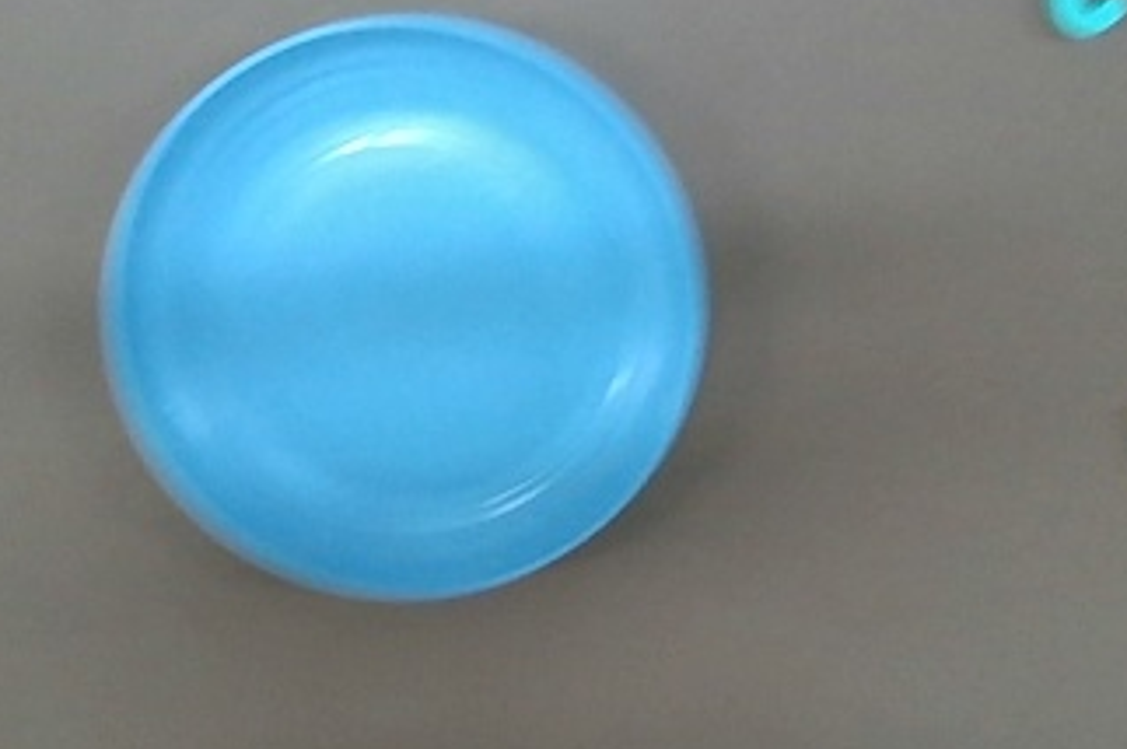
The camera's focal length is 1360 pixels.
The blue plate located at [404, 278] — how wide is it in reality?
20.0 cm

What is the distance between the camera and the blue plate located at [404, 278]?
46.9 cm

